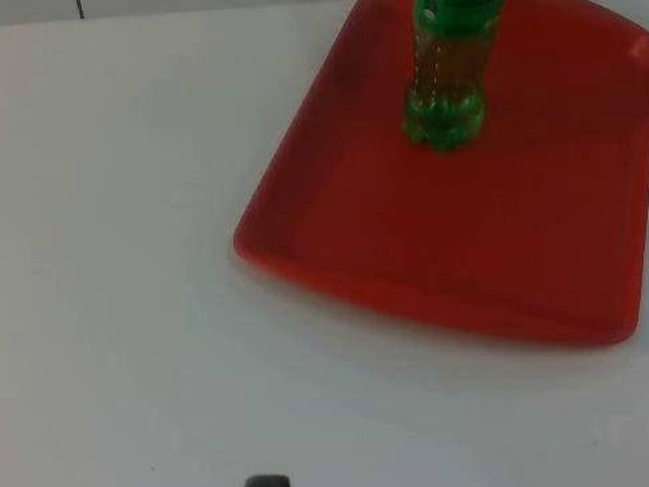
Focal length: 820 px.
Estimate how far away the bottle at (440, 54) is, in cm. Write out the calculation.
True size ≈ 4.8 cm
Endpoints: (415, 51), (485, 60)
Size in pixels = √((485 - 415)² + (60 - 51)²) = 71 px
Depth = focal length · true size / size in pixels = 820 · 4.8 / 71 = 55.4 cm
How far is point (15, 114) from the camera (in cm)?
63.7
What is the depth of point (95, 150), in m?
0.611
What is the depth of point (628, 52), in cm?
67.8
